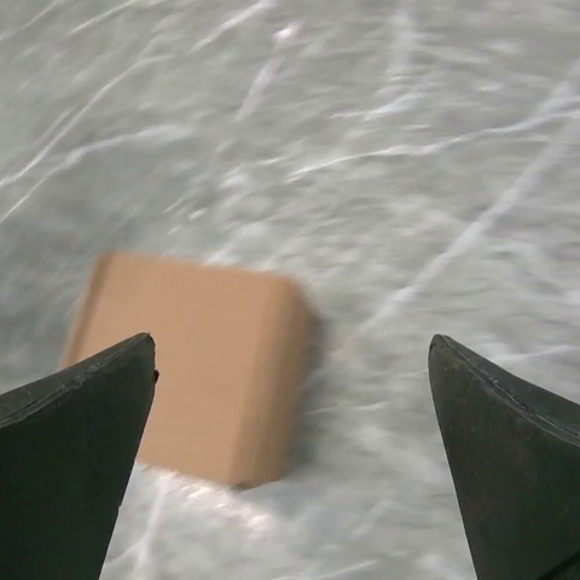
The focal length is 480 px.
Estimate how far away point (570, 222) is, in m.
0.280
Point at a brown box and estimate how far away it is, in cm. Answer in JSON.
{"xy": [230, 329], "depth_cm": 23.1}
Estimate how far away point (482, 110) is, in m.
0.314
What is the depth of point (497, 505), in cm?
9.6
